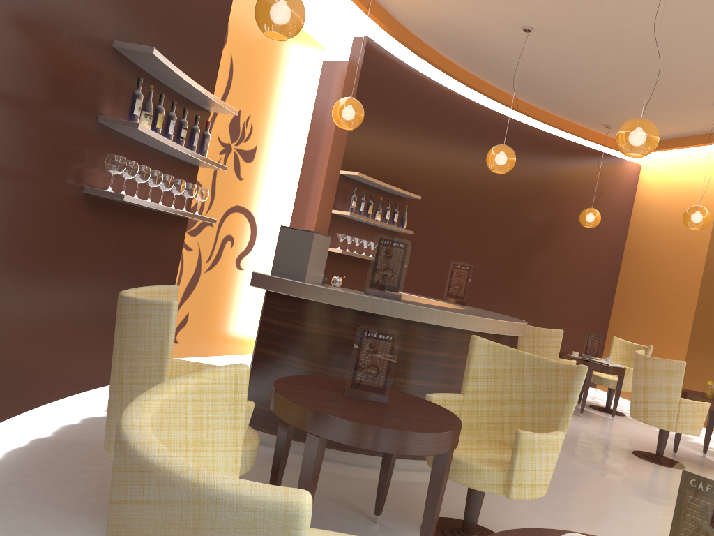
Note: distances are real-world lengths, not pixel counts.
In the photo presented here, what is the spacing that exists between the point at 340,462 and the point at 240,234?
3.40 meters

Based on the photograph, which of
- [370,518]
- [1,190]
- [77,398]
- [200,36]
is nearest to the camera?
[1,190]

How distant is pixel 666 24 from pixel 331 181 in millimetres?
3593

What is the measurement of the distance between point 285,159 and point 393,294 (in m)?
3.54

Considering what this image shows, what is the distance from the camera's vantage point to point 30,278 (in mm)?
3232

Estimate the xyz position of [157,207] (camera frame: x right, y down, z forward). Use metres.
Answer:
(-1.30, -0.39, 4.04)

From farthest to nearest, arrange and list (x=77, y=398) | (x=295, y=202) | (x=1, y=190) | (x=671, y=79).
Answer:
1. (x=295, y=202)
2. (x=671, y=79)
3. (x=77, y=398)
4. (x=1, y=190)

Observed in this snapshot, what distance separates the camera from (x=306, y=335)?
13.1 feet

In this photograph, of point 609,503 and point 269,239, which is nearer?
point 609,503

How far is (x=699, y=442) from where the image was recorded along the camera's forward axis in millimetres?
7499

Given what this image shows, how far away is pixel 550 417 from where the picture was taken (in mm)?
3241

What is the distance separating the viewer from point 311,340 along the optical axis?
157 inches

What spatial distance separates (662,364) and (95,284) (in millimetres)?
4954

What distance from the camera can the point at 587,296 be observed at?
9.83 meters

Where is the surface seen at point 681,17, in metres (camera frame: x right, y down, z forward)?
(2.88, -2.22, 5.48)

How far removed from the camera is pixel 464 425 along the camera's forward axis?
349 centimetres

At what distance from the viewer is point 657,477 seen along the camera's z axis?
17.5ft

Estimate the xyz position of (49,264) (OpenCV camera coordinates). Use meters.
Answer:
(-1.69, -0.02, 3.40)

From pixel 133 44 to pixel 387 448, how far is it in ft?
8.93

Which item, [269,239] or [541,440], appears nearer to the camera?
[541,440]

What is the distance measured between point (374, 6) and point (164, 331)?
5.19 meters

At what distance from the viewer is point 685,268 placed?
8.88m

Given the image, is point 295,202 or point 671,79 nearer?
point 671,79
